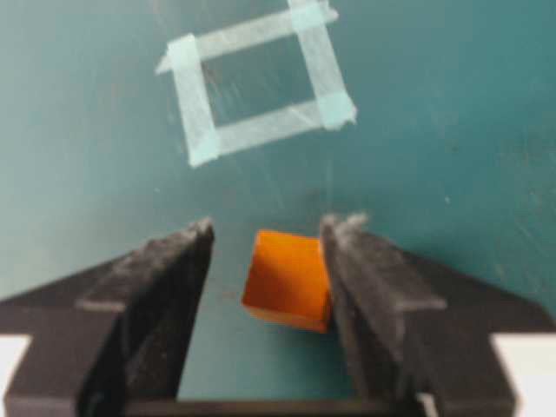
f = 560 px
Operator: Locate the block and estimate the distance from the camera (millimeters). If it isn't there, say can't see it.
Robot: <288, 278>, 163 millimeters
